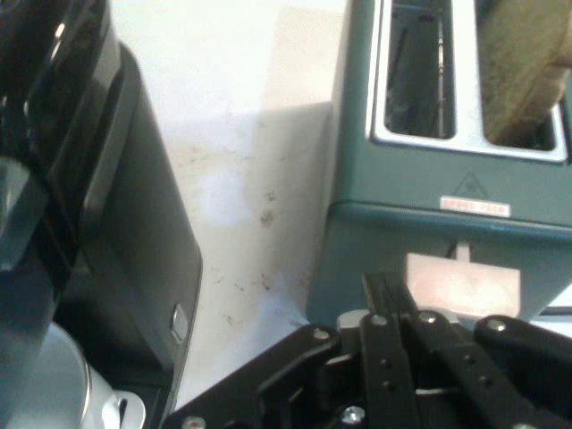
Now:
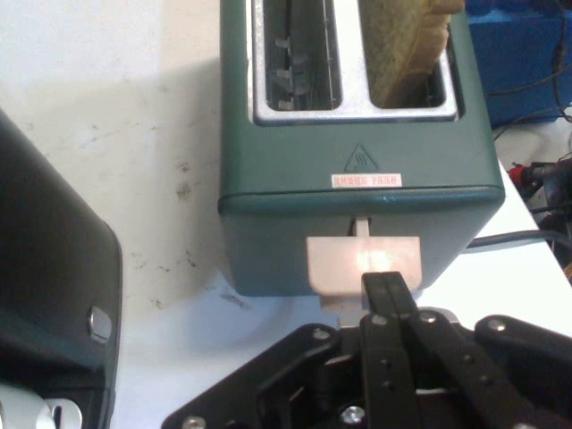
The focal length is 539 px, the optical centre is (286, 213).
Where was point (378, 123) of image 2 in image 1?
[490, 157]
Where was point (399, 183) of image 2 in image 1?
[507, 214]
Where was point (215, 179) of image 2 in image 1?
[299, 211]
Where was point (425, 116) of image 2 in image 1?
[535, 158]
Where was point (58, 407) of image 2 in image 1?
[124, 399]
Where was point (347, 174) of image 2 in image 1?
[456, 198]
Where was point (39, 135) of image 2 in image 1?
hidden
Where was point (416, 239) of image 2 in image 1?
[517, 272]
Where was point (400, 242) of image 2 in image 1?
[501, 273]
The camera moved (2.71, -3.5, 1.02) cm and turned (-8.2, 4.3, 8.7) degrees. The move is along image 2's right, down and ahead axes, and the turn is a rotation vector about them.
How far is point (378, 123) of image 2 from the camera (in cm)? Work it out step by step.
Same point in image 1: (490, 157)
Lens distortion: small
With the camera's turn undone = (490, 157) rotated by (8.2, -4.3, -8.7) degrees = (434, 52)
Disparity in y = 52 - 123 = -71 px
Pixels from centre = 52 - 213 = -161 px
Depth = (focal length · move down - pixels from centre · move ahead) / disparity = (539 · (-3.5) - (-161) · 1.02) / (-71) = (-1886.5 - (-164.22)) / (-71) = -1722.28 / (-71) = 24.3 cm
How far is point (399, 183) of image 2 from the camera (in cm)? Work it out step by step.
Same point in image 1: (507, 214)
Lens distortion: small
With the camera's turn undone = (507, 214) rotated by (8.2, -4.3, -8.7) degrees = (456, 107)
Disparity in y = 107 - 183 = -76 px
Pixels from centre = 107 - 213 = -106 px
Depth = (focal length · move down - pixels from centre · move ahead) / disparity = (539 · (-3.5) - (-106) · 1.02) / (-76) = (-1886.5 - (-108.12)) / (-76) = -1778.38 / (-76) = 23.4 cm
